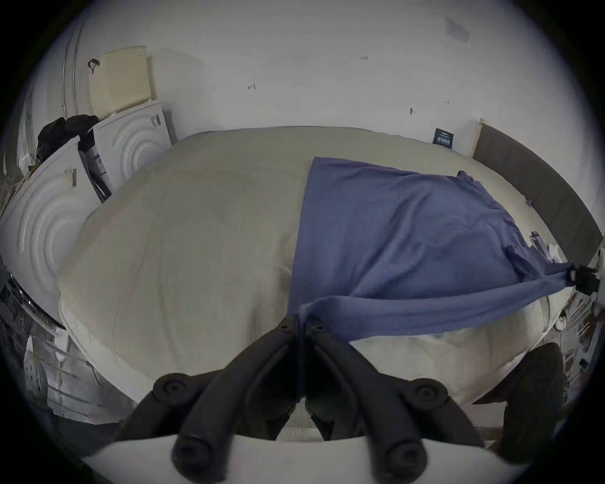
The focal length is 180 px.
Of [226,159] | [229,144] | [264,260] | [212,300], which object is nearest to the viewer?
[212,300]

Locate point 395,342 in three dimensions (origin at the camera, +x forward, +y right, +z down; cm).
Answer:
(14.8, 9.5, 10.1)

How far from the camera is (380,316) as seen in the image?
14.6 cm

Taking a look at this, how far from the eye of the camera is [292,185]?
0.350m

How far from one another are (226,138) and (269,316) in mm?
851

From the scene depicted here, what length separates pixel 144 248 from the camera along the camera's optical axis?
24.1cm

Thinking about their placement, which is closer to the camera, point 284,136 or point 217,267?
point 217,267

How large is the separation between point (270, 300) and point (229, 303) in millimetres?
47

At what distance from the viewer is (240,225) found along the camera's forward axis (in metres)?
0.271

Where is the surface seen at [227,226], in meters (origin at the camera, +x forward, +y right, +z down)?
(0.269, -0.121, -0.026)

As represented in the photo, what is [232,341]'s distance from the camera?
0.158 metres

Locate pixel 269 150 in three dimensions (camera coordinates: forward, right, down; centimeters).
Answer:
(51.6, -10.6, -29.3)

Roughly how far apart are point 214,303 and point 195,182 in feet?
1.125

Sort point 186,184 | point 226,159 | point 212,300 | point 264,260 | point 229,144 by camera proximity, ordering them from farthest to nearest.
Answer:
point 229,144 > point 226,159 > point 186,184 > point 264,260 > point 212,300

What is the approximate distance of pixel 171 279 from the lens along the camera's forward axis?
202 millimetres

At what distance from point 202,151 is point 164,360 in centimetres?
71.1

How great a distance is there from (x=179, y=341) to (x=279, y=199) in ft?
0.887

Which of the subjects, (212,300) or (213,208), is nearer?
(212,300)

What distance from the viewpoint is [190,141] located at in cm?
73.4

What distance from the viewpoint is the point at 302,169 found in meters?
0.403

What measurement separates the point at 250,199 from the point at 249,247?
0.389 feet

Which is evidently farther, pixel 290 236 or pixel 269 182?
pixel 269 182

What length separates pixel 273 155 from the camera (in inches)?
18.80
